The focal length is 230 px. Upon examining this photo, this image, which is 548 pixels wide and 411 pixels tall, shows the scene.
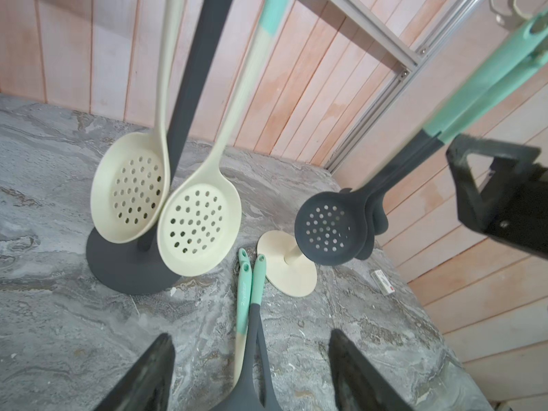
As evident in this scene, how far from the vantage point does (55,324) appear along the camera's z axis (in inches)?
8.61

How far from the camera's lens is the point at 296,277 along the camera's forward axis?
0.443 metres

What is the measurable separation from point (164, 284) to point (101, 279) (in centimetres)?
7.5

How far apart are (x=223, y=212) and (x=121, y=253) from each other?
0.168m

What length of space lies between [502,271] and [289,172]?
0.546 meters

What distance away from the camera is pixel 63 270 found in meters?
0.252

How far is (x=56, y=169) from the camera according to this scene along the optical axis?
32.2cm

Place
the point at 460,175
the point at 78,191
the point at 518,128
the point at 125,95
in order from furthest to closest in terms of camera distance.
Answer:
the point at 518,128
the point at 125,95
the point at 78,191
the point at 460,175

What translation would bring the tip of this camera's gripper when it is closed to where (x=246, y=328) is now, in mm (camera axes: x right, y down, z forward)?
(-30, 106, 217)

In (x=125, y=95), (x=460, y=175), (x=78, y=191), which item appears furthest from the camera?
(x=125, y=95)

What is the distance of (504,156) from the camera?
0.187 meters

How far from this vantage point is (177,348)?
26.8 centimetres

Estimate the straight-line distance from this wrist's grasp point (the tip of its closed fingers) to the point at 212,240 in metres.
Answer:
0.166

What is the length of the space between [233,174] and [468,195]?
44.0cm

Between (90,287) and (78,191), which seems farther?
(78,191)

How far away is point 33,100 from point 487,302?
1052mm

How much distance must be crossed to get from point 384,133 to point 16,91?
91.8 centimetres

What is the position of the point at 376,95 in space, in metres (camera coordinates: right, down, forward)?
(0.319, -0.325, 0.771)

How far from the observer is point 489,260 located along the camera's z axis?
23.38 inches

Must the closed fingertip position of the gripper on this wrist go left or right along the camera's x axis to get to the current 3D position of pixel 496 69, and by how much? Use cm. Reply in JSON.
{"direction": "right", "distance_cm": 20.9}

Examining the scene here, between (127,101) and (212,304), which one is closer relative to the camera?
(212,304)

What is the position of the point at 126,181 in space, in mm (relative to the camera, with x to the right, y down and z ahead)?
(-150, -23, 219)

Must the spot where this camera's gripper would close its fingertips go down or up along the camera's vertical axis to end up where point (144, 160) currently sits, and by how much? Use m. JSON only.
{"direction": "up", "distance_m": 0.093}

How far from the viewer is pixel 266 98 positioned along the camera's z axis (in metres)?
0.611

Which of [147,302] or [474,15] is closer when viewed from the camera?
[147,302]

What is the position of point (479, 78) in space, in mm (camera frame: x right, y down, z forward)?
(192, -112, 240)

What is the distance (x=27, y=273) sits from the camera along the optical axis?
9.09 inches
